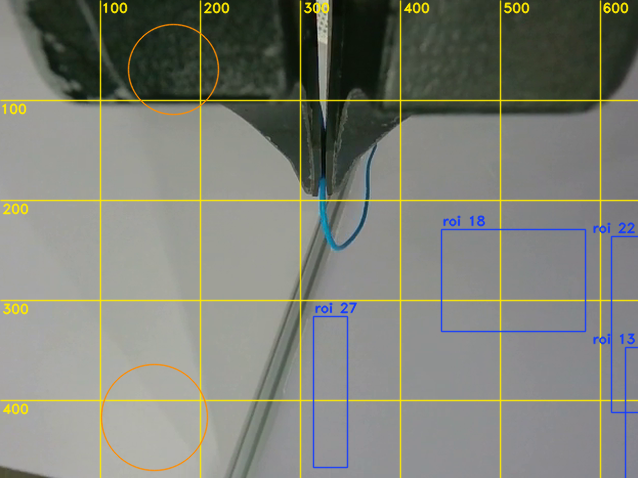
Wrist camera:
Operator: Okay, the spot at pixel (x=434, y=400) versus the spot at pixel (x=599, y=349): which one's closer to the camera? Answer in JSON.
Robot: {"value": "spot at pixel (x=599, y=349)"}
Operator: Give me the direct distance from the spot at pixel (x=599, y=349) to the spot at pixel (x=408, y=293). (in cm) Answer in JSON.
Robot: {"value_cm": 22.1}
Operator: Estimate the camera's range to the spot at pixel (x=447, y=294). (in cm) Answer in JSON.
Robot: {"value_cm": 47.6}
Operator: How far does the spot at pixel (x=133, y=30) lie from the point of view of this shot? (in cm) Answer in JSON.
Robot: {"value_cm": 2.9}
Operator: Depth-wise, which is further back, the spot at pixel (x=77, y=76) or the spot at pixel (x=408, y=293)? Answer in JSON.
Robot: {"value": "spot at pixel (x=408, y=293)"}
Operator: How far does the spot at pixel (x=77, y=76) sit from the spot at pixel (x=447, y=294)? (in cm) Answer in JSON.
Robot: {"value_cm": 48.3}
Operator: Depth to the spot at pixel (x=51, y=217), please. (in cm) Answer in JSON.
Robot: {"value_cm": 54.2}
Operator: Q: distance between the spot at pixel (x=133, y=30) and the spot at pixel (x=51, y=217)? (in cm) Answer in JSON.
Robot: {"value_cm": 62.2}
